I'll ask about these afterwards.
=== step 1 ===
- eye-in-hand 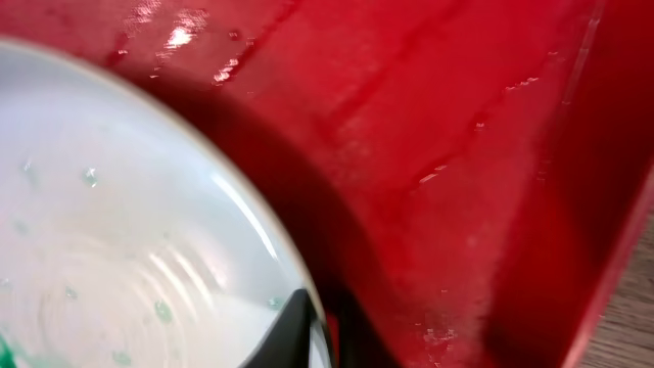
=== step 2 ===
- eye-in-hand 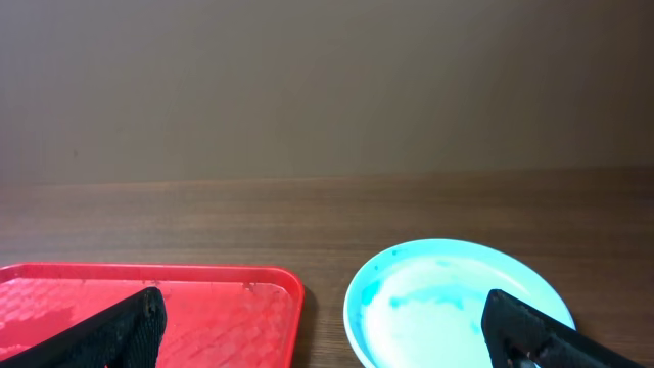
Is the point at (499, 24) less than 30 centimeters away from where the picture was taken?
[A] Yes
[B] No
[B]
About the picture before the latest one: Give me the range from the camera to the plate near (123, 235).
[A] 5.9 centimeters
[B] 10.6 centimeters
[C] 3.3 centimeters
[B]
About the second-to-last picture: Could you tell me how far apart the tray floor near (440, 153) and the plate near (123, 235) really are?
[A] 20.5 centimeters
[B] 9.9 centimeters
[B]
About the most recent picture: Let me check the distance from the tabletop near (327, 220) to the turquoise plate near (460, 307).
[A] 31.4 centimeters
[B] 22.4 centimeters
[B]
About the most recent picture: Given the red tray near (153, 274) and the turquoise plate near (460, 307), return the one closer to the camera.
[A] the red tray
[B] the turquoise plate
[B]
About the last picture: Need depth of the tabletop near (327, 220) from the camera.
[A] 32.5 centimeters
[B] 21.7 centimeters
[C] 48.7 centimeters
[C]
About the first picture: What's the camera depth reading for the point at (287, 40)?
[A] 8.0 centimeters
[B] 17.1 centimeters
[A]
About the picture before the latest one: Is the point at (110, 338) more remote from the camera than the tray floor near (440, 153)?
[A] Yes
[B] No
[A]
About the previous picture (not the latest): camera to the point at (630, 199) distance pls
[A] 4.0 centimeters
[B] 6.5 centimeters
[B]
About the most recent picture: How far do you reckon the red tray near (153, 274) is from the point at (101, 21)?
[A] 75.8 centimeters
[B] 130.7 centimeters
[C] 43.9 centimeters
[C]
